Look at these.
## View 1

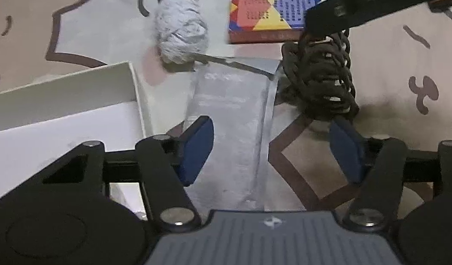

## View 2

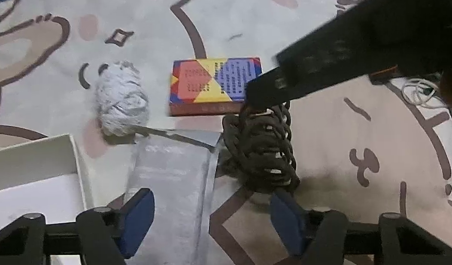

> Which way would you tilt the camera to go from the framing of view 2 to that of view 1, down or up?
Down.
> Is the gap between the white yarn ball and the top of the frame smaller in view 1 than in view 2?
Yes.
